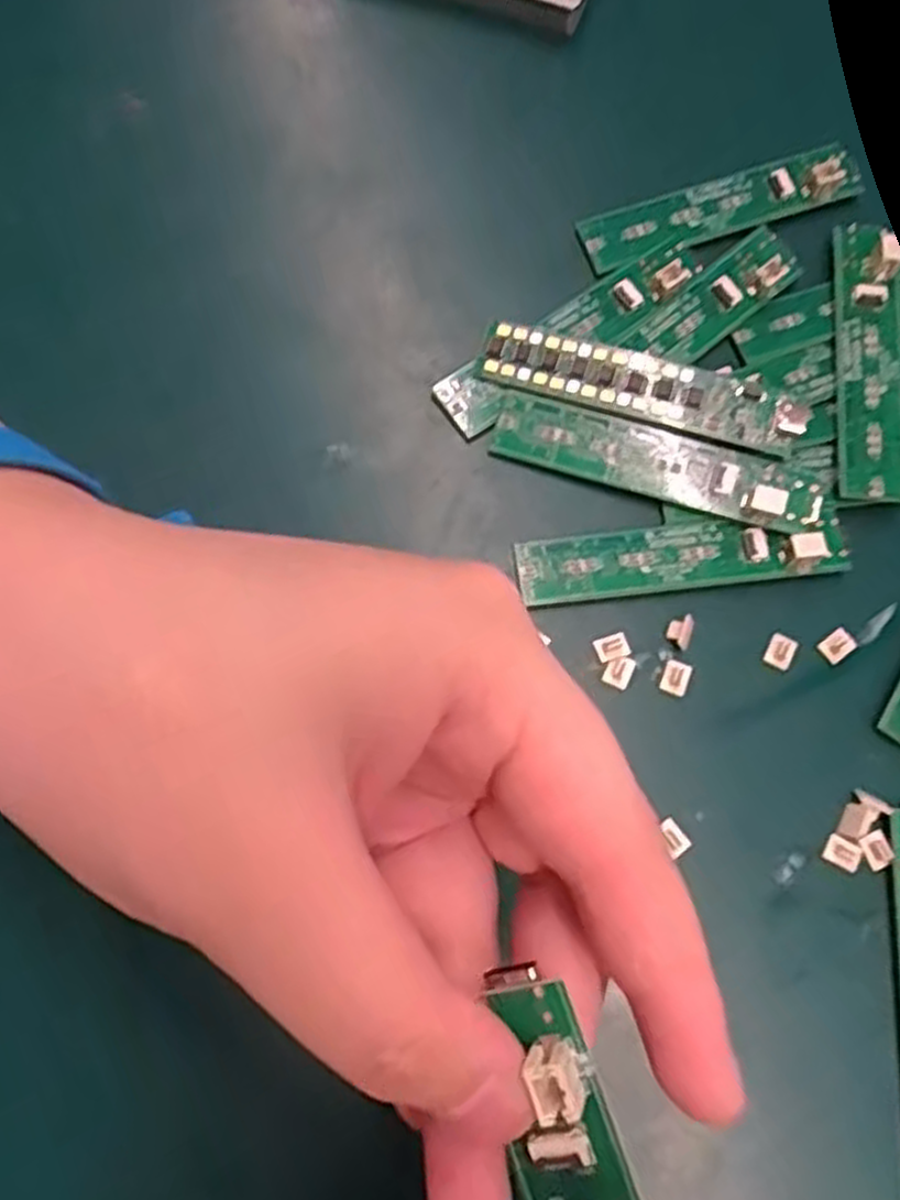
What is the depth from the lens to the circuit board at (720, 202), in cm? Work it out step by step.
Opposite edges: (583, 250), (856, 165)
Physical size across the view: about 8.0 cm
Apparent size = sqrt((856 - 583)^2 + (250 - 165)^2) = 286 px
Focal length: about 880 px
Distance = focal length * physical size / apparent size = 880 * 8.0 / 286 = 24.6 cm
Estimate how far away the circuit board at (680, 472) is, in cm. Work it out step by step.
Opposite edges: (496, 423), (829, 515)
Physical size across the view: about 8.8 cm
Apparent size = sqrt((829 - 496)^2 + (515 - 423)^2) = 345 px
Distance = focal length * physical size / apparent size = 880 * 8.8 / 345 = 22.4 cm
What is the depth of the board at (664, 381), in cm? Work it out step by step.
Opposite edges: (486, 346), (806, 431)
Physical size across the view: about 8.5 cm
Apparent size = sqrt((806 - 486)^2 + (431 - 346)^2) = 331 px
Distance = focal length * physical size / apparent size = 880 * 8.5 / 331 = 22.6 cm
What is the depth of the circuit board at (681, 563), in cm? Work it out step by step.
Opposite edges: (517, 576), (845, 538)
Physical size across the view: about 8.2 cm
Apparent size = sqrt((845 - 517)^2 + (576 - 538)^2) = 330 px
Distance = focal length * physical size / apparent size = 880 * 8.2 / 330 = 21.9 cm
